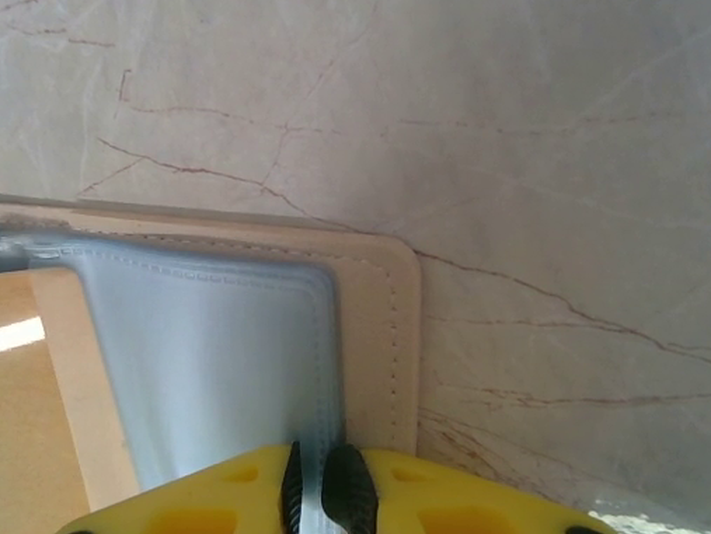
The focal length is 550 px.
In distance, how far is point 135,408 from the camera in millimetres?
101

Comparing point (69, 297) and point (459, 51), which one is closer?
point (459, 51)

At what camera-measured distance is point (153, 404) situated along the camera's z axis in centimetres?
9.9

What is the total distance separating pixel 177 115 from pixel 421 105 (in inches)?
1.36

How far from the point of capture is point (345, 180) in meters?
0.07

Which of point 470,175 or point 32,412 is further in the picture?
point 32,412

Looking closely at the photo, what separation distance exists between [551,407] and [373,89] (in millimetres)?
50

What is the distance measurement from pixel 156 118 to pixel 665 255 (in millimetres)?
69

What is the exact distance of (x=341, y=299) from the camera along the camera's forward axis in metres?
0.08

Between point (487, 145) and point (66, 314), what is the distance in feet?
0.25

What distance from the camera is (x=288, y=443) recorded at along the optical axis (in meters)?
0.09

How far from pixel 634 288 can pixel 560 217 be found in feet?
0.04

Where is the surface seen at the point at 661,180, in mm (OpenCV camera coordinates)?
(34, -10, 63)

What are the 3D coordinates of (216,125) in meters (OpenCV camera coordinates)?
(-0.019, -0.020, 0.075)

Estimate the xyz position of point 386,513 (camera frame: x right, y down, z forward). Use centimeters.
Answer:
(0.4, 3.0, 6.8)

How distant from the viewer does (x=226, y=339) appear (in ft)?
0.29

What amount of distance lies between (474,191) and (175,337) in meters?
0.05

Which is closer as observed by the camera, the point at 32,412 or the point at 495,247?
the point at 495,247

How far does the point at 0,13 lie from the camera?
78 millimetres

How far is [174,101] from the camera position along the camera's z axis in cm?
7.6

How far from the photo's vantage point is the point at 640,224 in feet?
0.21
